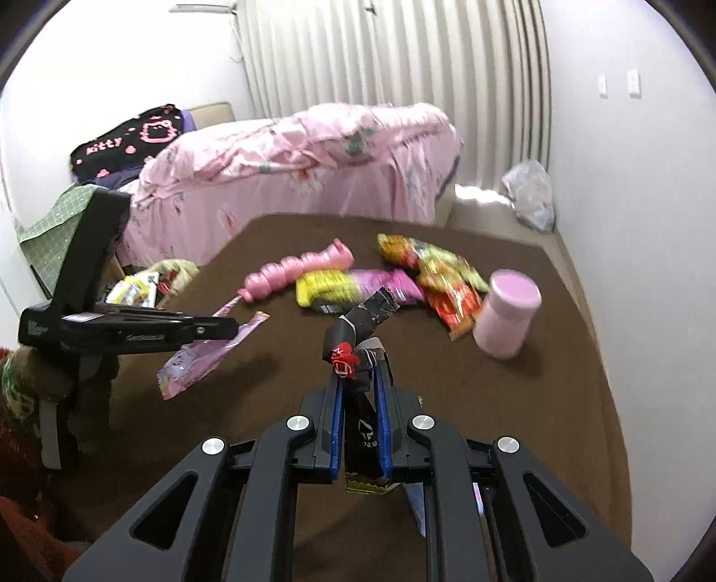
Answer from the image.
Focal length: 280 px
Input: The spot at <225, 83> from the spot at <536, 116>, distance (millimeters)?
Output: 2786 mm
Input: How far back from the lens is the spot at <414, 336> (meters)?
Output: 0.264 m
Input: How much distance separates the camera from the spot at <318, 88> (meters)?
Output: 1.928 m
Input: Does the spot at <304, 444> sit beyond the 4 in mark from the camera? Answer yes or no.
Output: no
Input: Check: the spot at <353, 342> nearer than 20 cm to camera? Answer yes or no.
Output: yes
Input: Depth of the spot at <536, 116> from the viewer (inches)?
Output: 54.3 in
